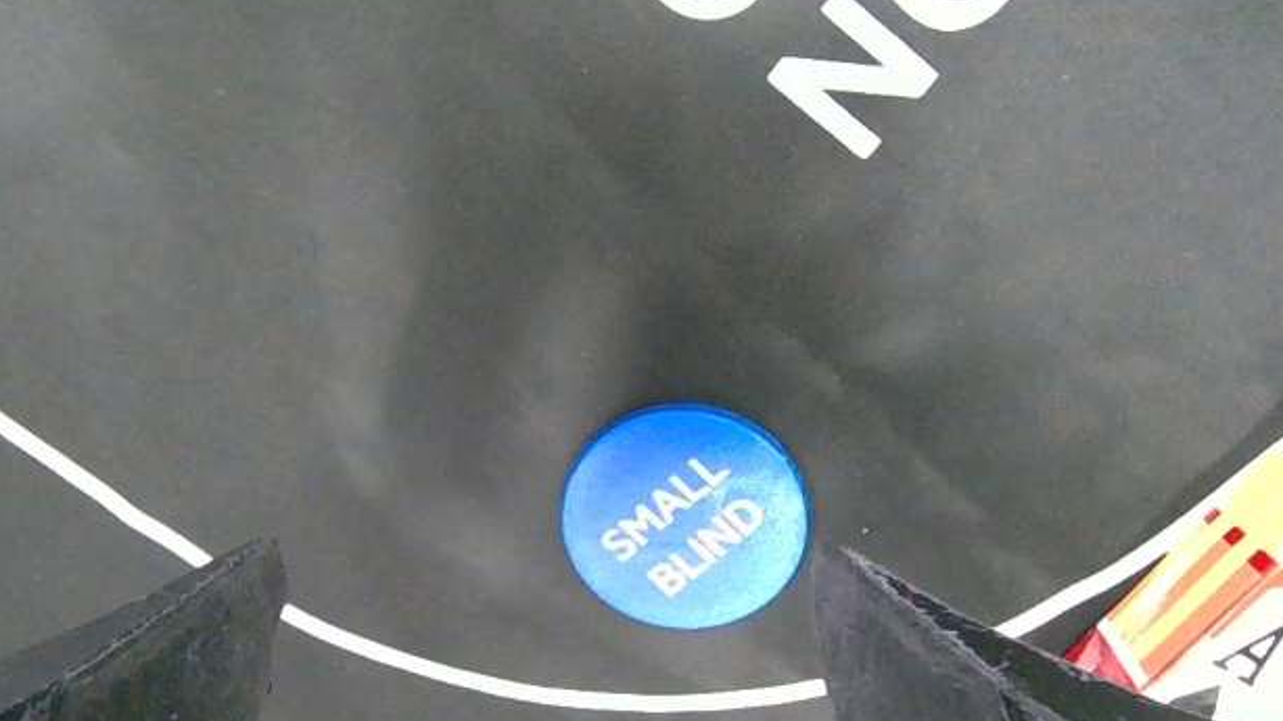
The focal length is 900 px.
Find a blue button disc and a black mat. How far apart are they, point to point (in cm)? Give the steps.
Blue button disc: pixel (682, 515), depth ≈ 17.7 cm
Black mat: pixel (218, 222), depth ≈ 17.1 cm
Gap across the image ≈ 10.5 cm
Depth gap = 17.7 − 17.1 = 0.6 cm
Distance = √(gap across the image² + depth gap²) = √(10.5² + 0.6²) = 10.5 cm
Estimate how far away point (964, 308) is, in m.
0.16
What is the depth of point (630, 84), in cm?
15.2
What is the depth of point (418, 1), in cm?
15.2
